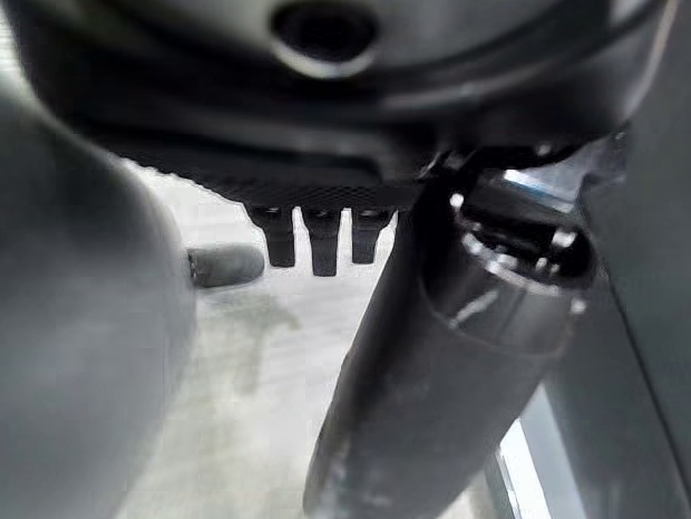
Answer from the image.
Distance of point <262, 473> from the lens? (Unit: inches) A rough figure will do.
Roughly 20 inches.
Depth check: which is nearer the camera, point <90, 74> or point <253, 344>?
Point <90, 74>.
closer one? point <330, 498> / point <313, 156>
Point <313, 156>.
